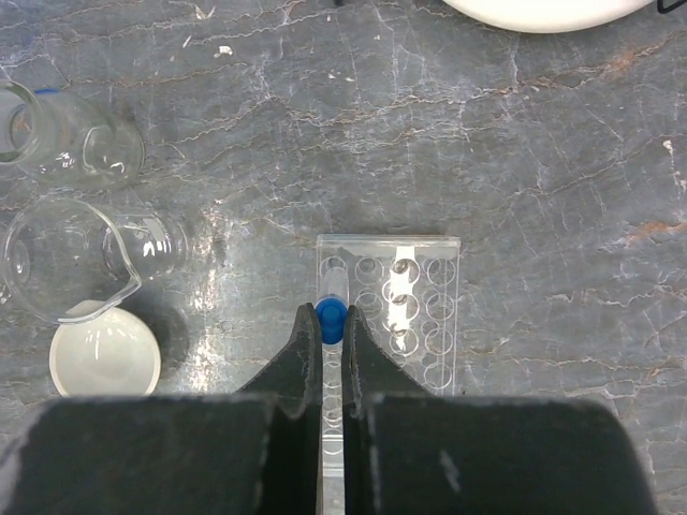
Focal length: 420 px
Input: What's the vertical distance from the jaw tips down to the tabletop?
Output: 10.6 cm
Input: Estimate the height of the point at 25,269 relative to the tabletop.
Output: 6.7 cm
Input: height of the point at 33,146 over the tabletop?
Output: 7.8 cm
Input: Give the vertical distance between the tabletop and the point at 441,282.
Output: 0.0 cm
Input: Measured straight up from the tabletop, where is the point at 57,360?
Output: 2.1 cm
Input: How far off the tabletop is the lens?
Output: 25.3 cm
